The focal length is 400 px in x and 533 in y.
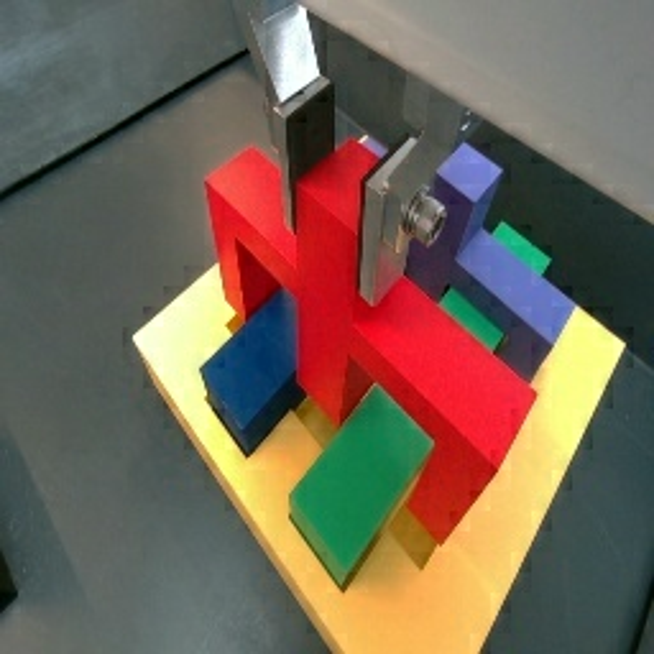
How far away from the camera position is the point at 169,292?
33.6 cm

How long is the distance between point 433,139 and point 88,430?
0.279 meters

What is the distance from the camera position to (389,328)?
0.150 m

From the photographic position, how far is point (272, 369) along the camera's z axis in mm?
216

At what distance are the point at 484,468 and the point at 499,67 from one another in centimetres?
9.9

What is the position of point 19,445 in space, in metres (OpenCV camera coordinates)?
(-0.209, 0.062, 0.275)

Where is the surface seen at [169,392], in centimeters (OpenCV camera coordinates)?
(-9.0, 3.0, 23.9)

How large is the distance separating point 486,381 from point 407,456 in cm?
6.7

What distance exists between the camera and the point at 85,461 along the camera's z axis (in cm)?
27.2

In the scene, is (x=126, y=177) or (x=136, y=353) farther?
(x=126, y=177)

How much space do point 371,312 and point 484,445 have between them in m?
0.053

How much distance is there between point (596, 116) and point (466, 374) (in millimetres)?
94

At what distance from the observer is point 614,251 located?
311 millimetres

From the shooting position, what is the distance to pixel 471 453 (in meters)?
0.133

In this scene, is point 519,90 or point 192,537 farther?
point 192,537

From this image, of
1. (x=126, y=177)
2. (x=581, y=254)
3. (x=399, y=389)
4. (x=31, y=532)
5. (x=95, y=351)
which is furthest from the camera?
(x=126, y=177)

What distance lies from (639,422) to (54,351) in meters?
0.451

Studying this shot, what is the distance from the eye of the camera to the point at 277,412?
22.3 cm

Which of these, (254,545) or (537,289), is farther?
(254,545)

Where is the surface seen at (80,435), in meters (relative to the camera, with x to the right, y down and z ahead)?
(-0.170, 0.058, 0.280)

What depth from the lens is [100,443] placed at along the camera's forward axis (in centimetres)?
27.8

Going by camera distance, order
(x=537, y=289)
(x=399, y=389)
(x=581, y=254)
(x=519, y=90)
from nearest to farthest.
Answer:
1. (x=519, y=90)
2. (x=399, y=389)
3. (x=537, y=289)
4. (x=581, y=254)

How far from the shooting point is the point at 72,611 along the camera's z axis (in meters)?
0.234
